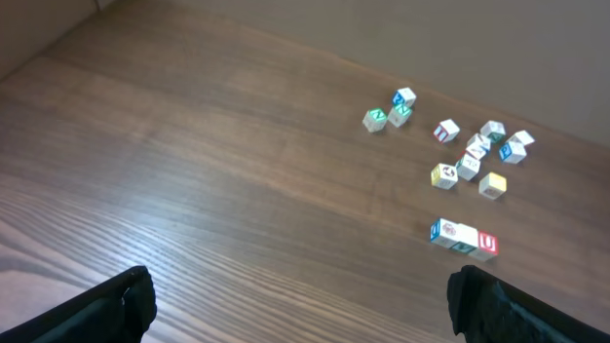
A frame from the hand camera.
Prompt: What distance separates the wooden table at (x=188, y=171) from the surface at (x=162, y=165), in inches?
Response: 1.6

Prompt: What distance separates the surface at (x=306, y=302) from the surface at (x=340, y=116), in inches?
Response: 13.5

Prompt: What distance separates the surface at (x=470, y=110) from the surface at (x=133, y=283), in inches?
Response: 28.9

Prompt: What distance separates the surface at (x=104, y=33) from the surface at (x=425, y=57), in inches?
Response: 25.4

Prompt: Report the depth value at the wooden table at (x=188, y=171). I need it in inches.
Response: 18.7

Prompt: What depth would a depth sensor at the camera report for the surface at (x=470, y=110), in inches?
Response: 26.7

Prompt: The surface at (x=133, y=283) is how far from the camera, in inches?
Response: 3.4

